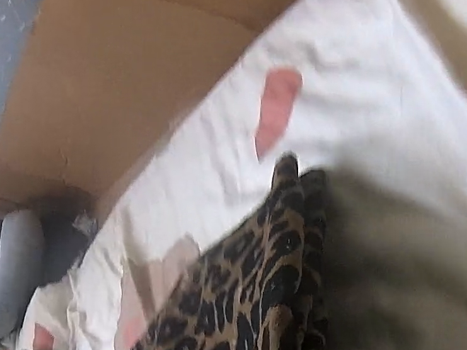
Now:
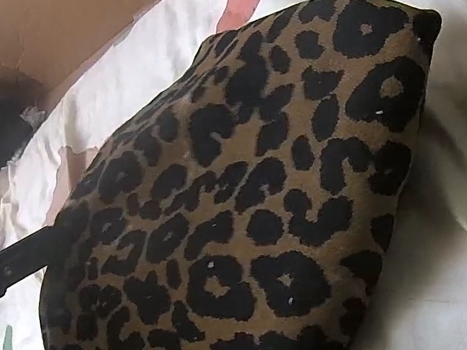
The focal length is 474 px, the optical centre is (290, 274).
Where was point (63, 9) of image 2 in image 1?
[101, 123]
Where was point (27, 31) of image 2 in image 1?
[68, 145]
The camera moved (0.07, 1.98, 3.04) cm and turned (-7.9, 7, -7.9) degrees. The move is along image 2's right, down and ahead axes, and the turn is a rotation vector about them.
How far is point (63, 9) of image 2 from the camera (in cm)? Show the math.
Same point in image 1: (101, 123)
Lens distortion: too large to triangulate
Depth by eye ~ 48.7 cm
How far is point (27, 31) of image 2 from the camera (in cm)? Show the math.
Same point in image 1: (68, 145)
Lens distortion: too large to triangulate
Depth by eye ~ 53.4 cm
